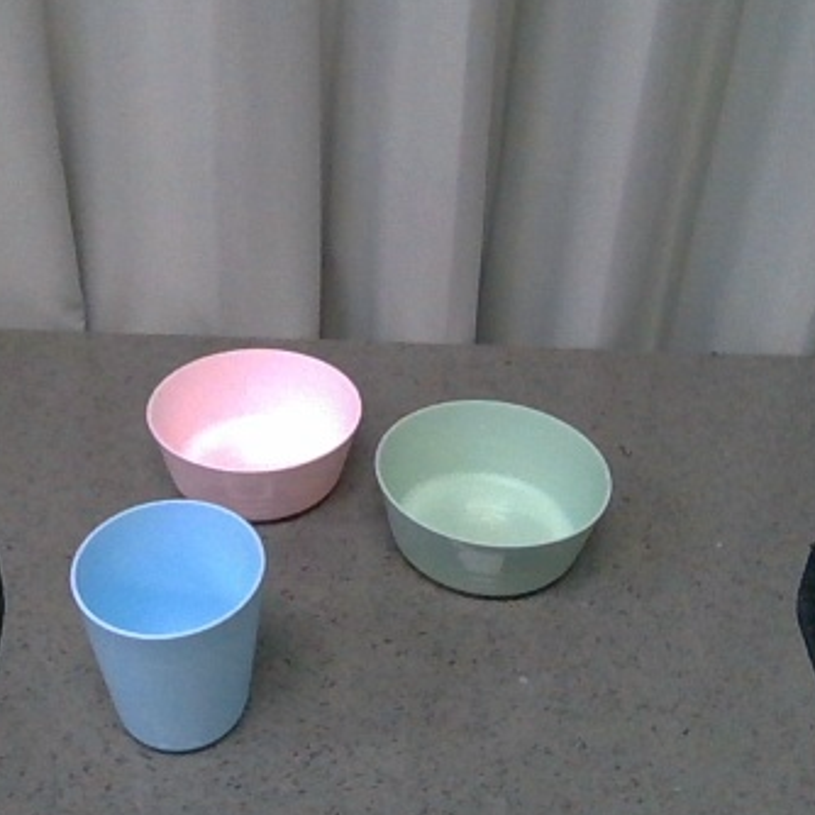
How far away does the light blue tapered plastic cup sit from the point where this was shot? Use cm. 42.9
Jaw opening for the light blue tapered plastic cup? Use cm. 6.5
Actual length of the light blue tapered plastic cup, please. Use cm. 10.1
